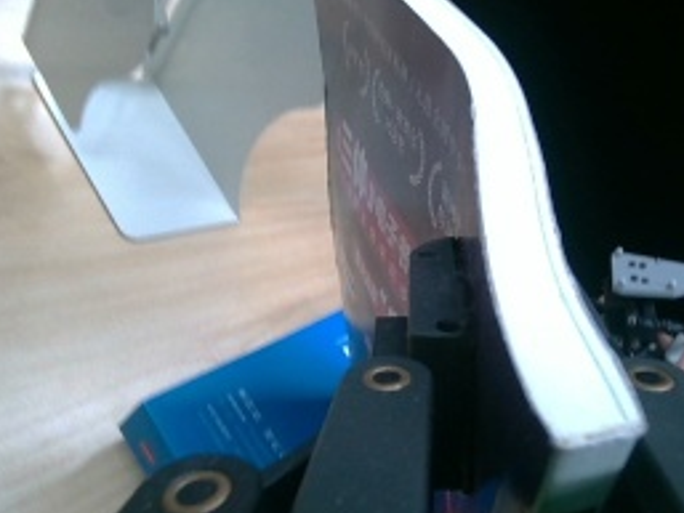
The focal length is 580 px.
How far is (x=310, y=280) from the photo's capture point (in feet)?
1.425

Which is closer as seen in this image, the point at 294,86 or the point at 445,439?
the point at 445,439

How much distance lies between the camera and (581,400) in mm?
58

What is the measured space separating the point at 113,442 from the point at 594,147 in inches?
44.76

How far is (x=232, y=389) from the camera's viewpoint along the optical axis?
0.289 m

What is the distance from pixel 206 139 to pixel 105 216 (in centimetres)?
9.8

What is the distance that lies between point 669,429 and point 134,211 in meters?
0.362

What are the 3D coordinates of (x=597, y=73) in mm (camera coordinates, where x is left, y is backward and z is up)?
(-537, -1151, 388)

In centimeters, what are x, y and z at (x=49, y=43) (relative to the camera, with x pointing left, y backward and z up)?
(17.0, -36.5, 12.6)

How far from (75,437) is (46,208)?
13.4 centimetres

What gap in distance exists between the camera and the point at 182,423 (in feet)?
0.874

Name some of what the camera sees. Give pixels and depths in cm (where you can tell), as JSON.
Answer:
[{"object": "dark book", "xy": [514, 256]}, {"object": "blue book", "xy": [243, 397], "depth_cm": 29.0}]

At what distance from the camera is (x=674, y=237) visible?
1084 mm

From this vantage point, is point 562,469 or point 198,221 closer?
point 562,469

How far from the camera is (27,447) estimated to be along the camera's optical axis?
278mm

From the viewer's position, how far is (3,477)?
0.267m

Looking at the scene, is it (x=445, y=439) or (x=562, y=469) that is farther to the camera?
(x=445, y=439)

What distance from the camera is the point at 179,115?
445 mm
